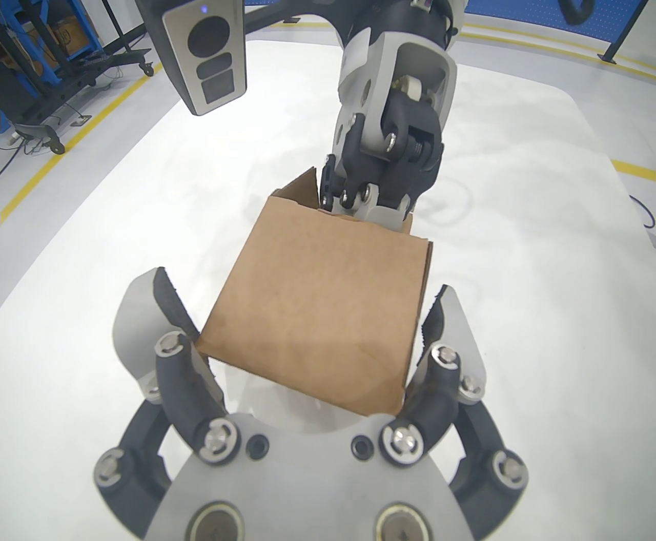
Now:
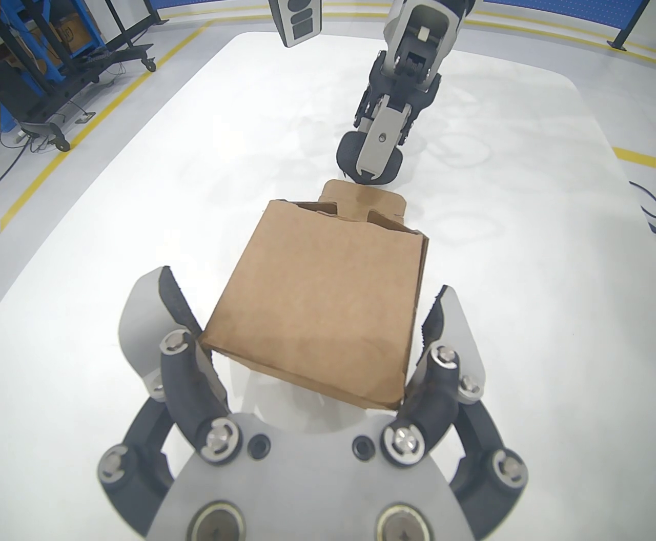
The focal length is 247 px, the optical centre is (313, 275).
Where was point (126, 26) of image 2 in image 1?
[124, 31]
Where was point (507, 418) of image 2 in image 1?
[513, 423]
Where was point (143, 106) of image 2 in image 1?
[140, 110]
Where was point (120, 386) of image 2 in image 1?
[116, 392]
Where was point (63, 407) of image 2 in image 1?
[57, 414]
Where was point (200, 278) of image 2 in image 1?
[201, 282]
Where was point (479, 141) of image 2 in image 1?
[478, 150]
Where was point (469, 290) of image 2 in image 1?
[472, 295]
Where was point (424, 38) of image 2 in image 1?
moved
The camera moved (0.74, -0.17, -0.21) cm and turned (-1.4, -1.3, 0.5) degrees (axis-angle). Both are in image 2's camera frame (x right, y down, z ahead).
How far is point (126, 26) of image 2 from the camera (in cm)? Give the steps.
Same point in image 1: (124, 31)
Lens distortion: too large to triangulate
Estimated depth ≈ 218.4 cm
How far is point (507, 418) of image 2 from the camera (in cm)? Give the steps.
Same point in image 1: (513, 423)
Lens distortion: too large to triangulate
Estimated depth ≈ 14.6 cm
